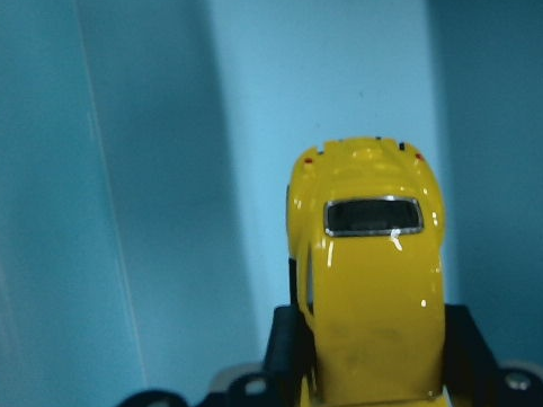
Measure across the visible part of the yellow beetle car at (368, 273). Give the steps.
Real size ≈ 3.9 cm
Opposite edges: (296, 280), (441, 267)
Size in pixels = √((441 - 296)² + (280 - 267)²) = 146 px
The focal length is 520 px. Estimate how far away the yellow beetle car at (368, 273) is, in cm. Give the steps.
Depth = focal length · real size / size in pixels = 520 · 3.9 / 146 = 13.9 cm
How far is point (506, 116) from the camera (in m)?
0.254
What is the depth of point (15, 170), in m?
0.179
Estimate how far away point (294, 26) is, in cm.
24.1
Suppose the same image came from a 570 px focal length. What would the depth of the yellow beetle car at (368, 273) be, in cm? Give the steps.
Depth = focal length · real size / size in pixels = 570 · 3.9 / 146 = 15.2 cm
